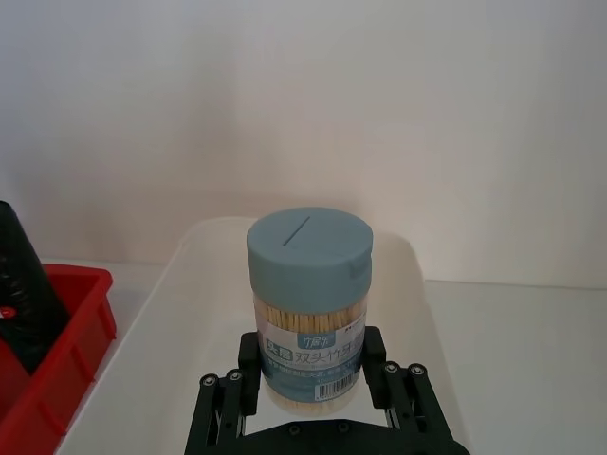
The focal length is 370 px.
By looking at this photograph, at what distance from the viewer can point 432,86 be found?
33.0 centimetres

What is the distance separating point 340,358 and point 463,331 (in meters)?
0.307

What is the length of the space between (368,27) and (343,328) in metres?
0.268

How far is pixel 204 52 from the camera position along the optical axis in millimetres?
324

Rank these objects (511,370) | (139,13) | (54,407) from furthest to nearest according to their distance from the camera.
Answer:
(511,370)
(139,13)
(54,407)

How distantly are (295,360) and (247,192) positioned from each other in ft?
0.930

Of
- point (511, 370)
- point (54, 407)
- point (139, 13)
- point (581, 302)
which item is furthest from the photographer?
point (581, 302)

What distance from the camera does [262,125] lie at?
35.8 cm

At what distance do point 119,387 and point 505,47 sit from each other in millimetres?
382

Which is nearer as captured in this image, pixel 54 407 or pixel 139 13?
pixel 54 407

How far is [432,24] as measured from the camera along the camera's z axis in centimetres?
30.2

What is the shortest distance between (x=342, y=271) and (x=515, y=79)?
30.2 centimetres

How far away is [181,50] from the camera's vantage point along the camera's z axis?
12.75 inches

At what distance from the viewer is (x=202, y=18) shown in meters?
0.309

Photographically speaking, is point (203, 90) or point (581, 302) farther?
point (581, 302)

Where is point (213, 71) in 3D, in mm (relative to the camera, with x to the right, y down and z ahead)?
(-79, -140, 332)

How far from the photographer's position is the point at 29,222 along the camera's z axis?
0.437 metres

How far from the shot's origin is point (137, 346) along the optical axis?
9.44 inches

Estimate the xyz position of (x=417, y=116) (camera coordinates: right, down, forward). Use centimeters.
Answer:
(10.7, -10.4, 34.5)

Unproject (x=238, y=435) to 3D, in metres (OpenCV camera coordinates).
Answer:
(-0.021, 0.068, 0.121)

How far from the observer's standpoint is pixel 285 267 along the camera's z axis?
0.119 metres

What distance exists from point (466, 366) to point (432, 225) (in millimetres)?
148

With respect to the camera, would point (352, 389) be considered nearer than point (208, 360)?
Yes
